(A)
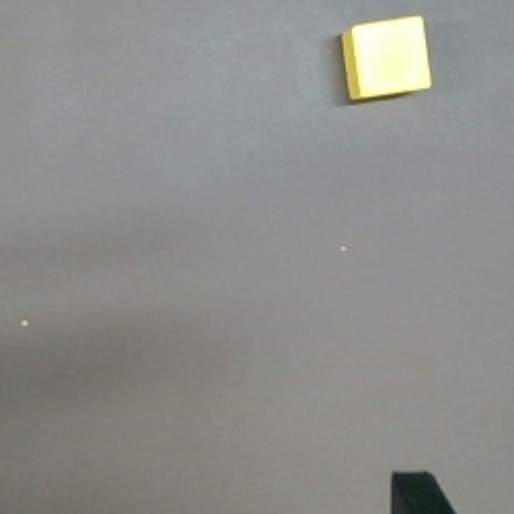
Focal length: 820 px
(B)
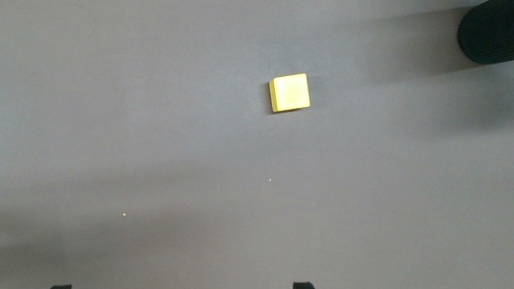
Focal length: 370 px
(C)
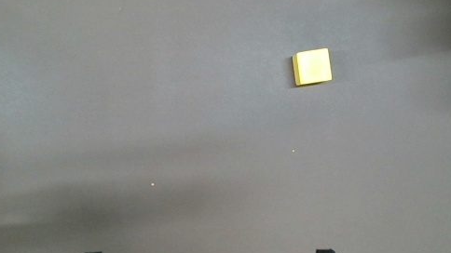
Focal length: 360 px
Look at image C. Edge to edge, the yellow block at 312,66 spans 0.057 metres.
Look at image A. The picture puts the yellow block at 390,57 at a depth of 0.552 metres.
